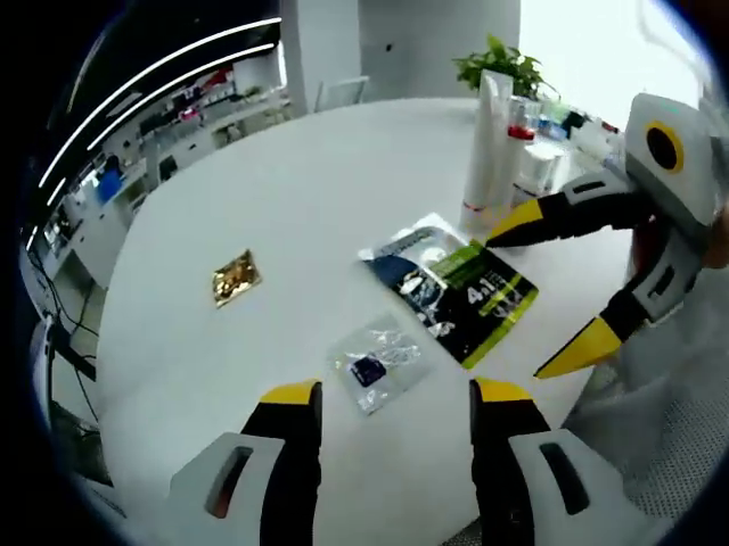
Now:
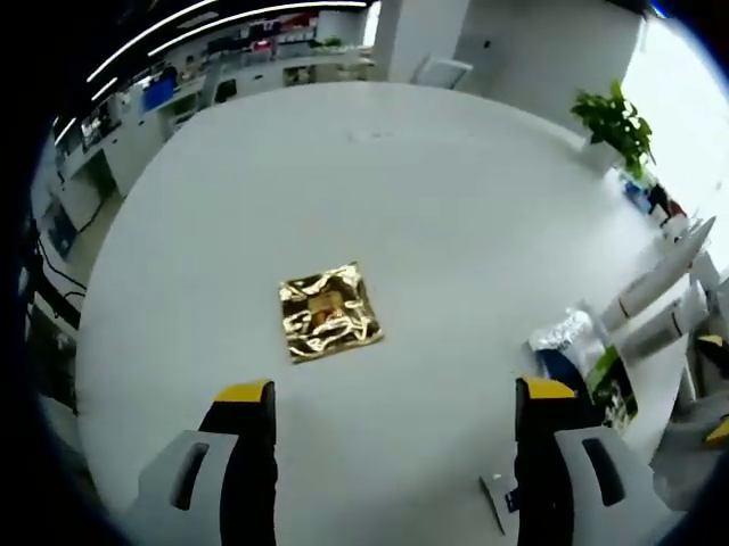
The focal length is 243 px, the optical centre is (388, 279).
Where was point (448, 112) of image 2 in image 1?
[339, 127]
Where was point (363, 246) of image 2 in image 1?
[255, 239]
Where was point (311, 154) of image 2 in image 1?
[230, 198]
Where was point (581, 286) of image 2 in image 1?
[435, 208]
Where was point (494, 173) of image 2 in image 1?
[362, 161]
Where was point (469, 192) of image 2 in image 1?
[333, 182]
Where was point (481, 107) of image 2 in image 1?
[376, 111]
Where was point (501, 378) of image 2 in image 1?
[338, 282]
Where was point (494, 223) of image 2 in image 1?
[348, 194]
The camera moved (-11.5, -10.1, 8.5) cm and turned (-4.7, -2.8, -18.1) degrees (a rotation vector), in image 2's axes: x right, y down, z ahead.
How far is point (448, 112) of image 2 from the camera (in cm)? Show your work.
In image 1: (339, 127)
Lens distortion: too large to triangulate
Depth by eye: about 50.1 cm
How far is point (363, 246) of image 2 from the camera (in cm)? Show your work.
In image 1: (255, 239)
Lens distortion: too large to triangulate
Depth by eye: about 20.2 cm
